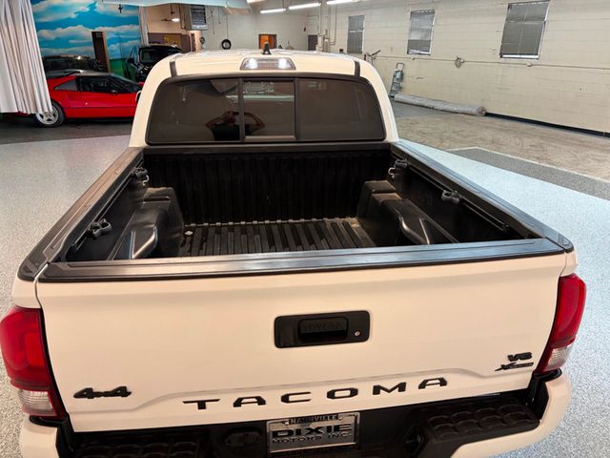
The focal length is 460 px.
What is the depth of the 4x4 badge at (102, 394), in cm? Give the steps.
Edges: (73, 394), (131, 391)
Real span ≈ 16.5 cm
Apparent span = √((131 - 73)² + (394 - 391)²) = 58 px
Distance from the camera = focal length × real span / apparent span = 460 × 16.5 / 58 = 130.9 cm
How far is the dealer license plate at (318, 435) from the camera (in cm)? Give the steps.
Edges: (267, 437), (357, 428)
Real span ≈ 30.3 cm
Apparent span = √((357 - 267)² + (437 - 428)²) = 90 px
Distance from the camera = focal length × real span / apparent span = 460 × 30.3 / 90 = 154.9 cm
